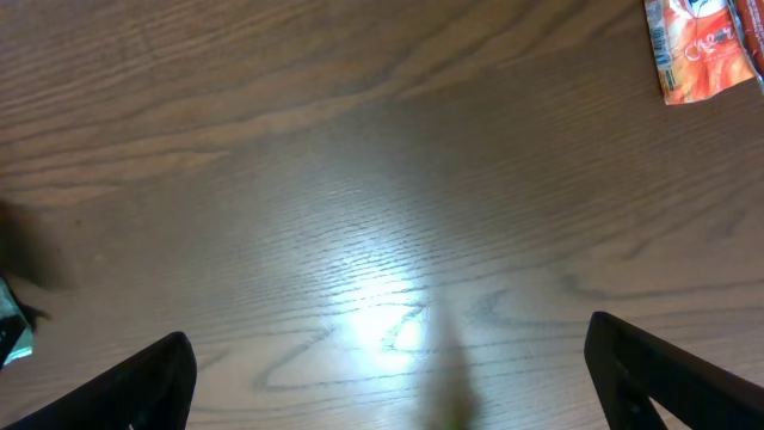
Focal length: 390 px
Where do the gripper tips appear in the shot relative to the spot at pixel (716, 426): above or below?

above

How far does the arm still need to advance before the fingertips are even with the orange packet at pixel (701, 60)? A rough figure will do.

20 cm

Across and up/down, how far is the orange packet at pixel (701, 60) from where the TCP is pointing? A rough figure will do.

right: 21 cm, up: 6 cm

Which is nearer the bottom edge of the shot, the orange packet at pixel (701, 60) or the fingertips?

the fingertips

